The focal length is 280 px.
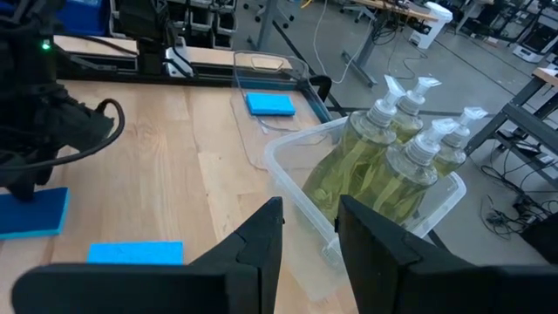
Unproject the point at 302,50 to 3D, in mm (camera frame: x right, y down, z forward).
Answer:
(251, -1234, 3203)

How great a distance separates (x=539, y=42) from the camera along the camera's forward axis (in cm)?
476.6

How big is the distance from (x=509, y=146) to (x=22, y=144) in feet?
9.68

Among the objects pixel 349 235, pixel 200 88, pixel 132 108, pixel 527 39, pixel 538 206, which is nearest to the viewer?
pixel 349 235

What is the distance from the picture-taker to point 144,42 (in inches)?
21.38

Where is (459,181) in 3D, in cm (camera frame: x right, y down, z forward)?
(25.3, 3.4, 39.4)

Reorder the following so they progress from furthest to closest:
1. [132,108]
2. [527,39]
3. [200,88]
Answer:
[527,39]
[200,88]
[132,108]

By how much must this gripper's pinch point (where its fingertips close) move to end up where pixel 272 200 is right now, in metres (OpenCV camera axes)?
(-0.013, -0.004, -0.009)

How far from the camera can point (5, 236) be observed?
0.32 metres

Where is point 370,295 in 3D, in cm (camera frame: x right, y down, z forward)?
(2.4, 3.7, 7.5)

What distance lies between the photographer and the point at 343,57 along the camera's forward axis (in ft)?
11.06

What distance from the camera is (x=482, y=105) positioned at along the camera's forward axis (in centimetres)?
349.4

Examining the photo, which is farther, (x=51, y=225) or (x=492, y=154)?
(x=492, y=154)

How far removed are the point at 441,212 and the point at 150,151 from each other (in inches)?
17.34

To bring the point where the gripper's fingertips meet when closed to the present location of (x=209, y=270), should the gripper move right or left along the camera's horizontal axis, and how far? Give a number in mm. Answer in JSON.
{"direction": "left", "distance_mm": 19}

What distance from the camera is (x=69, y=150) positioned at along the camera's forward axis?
421mm

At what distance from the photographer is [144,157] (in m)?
0.46

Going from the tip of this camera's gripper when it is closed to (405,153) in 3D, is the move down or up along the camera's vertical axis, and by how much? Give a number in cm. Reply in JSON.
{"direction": "up", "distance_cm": 2.4}

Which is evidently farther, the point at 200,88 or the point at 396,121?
the point at 200,88

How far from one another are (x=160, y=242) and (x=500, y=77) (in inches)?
215.88

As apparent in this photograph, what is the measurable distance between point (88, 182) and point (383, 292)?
446 mm

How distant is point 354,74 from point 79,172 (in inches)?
120.72

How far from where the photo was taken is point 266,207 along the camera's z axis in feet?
0.31

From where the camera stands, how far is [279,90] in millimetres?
711

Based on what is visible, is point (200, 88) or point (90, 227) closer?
point (90, 227)

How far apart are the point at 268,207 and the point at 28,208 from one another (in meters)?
0.39

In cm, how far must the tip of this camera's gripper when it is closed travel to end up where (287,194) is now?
20.0
